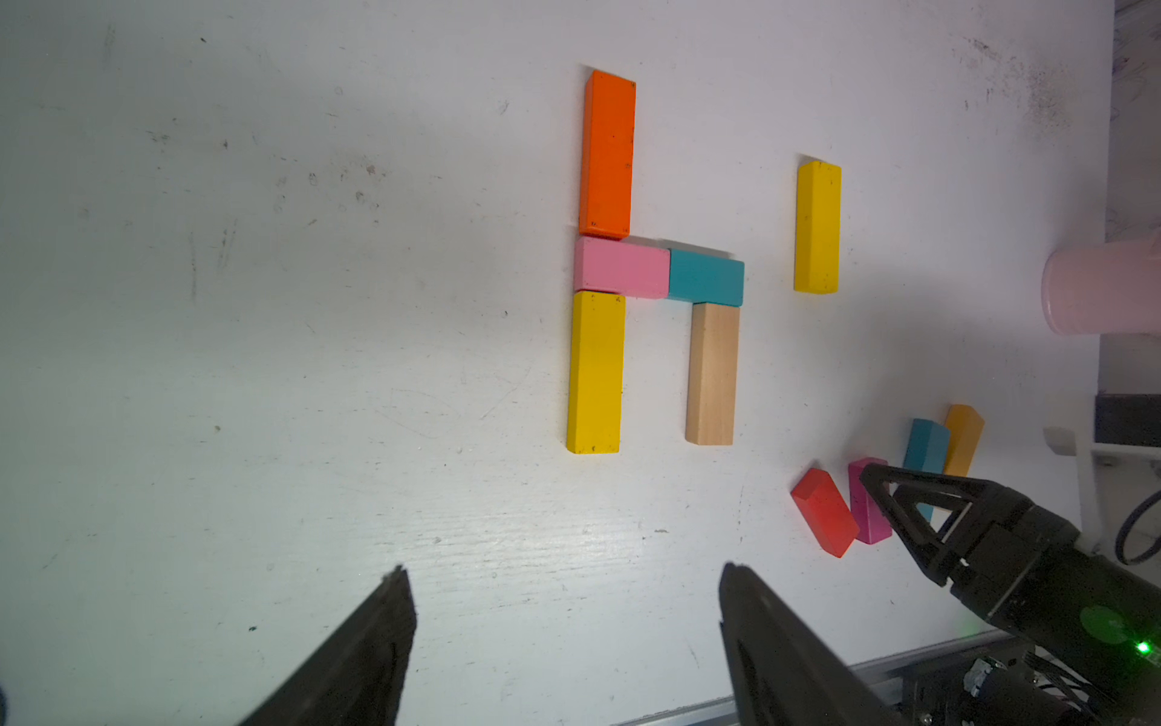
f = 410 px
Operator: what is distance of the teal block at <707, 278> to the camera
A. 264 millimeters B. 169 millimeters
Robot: A
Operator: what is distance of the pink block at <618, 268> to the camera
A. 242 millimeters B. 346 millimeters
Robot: A
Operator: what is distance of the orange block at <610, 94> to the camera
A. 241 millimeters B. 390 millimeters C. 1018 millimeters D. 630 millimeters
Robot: A
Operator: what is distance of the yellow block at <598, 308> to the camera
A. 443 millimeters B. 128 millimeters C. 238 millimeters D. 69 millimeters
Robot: C
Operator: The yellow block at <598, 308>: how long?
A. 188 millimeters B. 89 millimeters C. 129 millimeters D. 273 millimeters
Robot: B
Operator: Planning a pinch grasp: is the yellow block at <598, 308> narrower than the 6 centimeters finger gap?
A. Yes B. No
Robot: A
